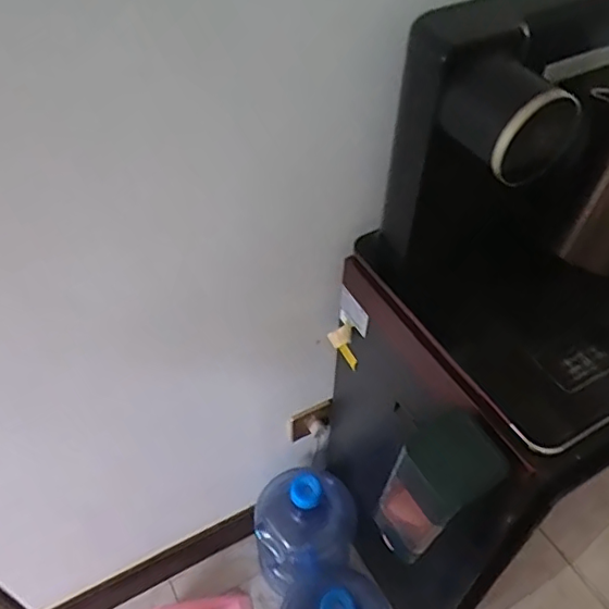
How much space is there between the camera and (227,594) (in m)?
1.33

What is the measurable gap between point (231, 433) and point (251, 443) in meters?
0.06

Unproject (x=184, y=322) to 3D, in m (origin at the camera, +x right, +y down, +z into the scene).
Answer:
(-0.176, 0.026, 0.887)

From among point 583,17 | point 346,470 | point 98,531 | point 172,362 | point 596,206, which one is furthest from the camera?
point 346,470

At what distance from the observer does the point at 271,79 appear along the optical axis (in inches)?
26.79

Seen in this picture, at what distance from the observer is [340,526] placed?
3.814 feet

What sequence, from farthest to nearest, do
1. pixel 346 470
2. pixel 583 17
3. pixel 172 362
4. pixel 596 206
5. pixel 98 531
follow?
1. pixel 346 470
2. pixel 98 531
3. pixel 172 362
4. pixel 596 206
5. pixel 583 17

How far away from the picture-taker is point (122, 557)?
119.0 cm

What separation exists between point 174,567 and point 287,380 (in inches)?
21.73

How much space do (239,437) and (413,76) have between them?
2.368ft

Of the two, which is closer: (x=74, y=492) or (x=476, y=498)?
(x=476, y=498)

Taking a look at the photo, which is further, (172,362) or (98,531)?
(98,531)

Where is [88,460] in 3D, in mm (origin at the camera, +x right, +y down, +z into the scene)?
(-344, 249, 967)

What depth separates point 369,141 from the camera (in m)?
0.88

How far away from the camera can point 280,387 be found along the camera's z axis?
107.9 cm

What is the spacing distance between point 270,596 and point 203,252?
86.2 cm

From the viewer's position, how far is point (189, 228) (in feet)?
2.48

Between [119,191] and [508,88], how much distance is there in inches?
16.46

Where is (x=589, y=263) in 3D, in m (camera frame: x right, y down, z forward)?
(0.380, -0.054, 0.806)

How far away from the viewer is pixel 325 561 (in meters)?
1.09

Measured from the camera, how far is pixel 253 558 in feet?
4.47

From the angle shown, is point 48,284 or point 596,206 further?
point 596,206

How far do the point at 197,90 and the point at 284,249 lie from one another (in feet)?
1.17
